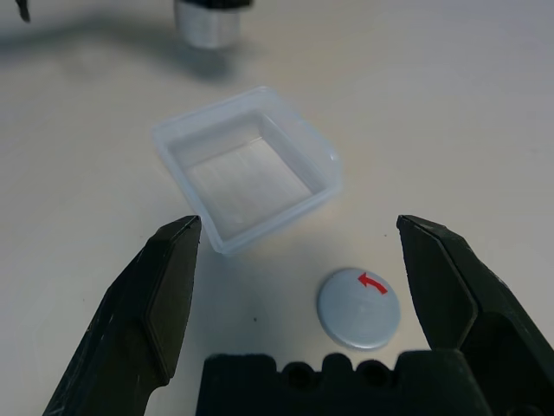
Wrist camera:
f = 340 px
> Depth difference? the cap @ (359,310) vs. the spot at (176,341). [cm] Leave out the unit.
12.6
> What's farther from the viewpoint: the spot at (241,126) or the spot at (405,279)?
spot at (241,126)
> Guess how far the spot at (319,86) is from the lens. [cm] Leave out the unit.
36.9
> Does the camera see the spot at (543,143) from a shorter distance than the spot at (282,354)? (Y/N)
N
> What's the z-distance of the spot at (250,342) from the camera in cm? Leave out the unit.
21.0
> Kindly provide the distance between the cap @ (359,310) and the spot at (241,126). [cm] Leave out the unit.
17.9
